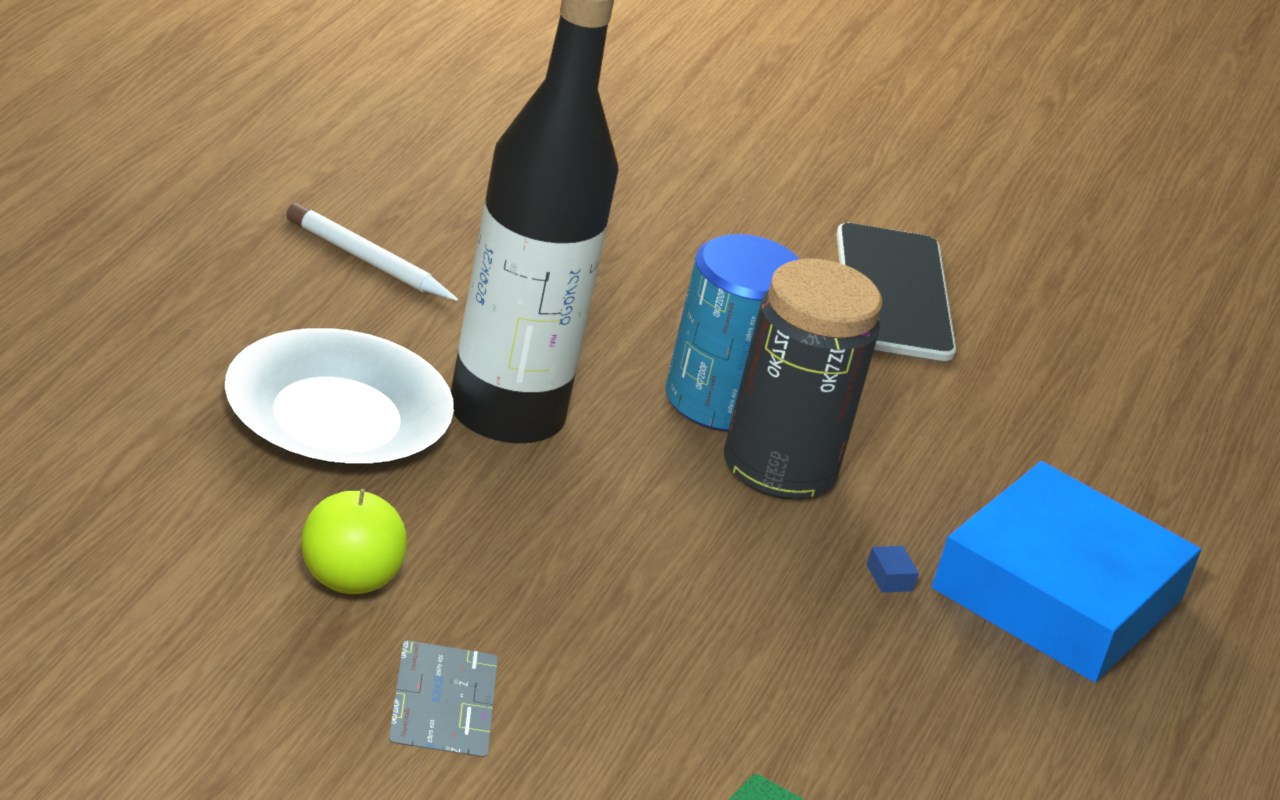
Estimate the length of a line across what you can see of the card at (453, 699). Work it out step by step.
Actual span ~ 5.4 cm
Edge pixels: (396, 691), (492, 705)
Apparent span = sqrt((492 - 396)**2 + (705 - 691)**2) = 97 px
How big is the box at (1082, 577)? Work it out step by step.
Actual span ~ 12.9 cm
Edge pixels: (975, 515), (1158, 621)
Apparent span = sqrt((1158 - 975)**2 + (621 - 515)**2) = 211 px
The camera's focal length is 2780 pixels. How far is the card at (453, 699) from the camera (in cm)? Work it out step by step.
Distance = focal length * actual span / apparent span = 2780 * 5.4 / 97 = 154.8 cm
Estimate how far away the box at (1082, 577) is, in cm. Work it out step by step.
Distance = focal length * actual span / apparent span = 2780 * 12.9 / 211 = 170.0 cm
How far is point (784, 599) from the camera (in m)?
1.669
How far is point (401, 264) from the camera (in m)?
1.869
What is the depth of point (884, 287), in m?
1.972
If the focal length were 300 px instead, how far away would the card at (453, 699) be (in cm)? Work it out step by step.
Distance = focal length * actual span / apparent span = 300 * 5.4 / 97 = 16.7 cm
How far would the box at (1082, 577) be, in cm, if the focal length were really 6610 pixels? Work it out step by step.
Distance = focal length * actual span / apparent span = 6610 * 12.9 / 211 = 404.1 cm
